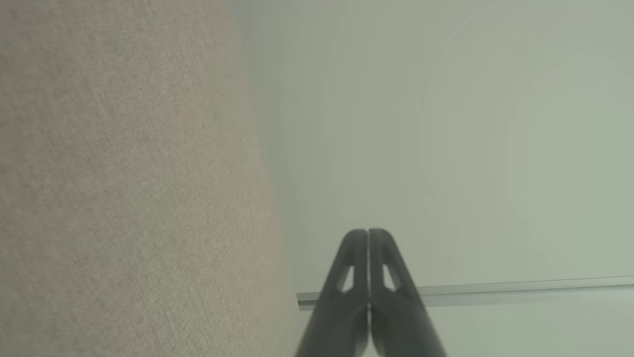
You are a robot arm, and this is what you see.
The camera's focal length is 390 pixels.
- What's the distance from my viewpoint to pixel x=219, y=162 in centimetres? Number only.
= 32.6
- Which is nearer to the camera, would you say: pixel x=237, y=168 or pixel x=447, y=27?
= pixel x=237, y=168
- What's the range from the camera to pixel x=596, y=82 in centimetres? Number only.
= 53.6
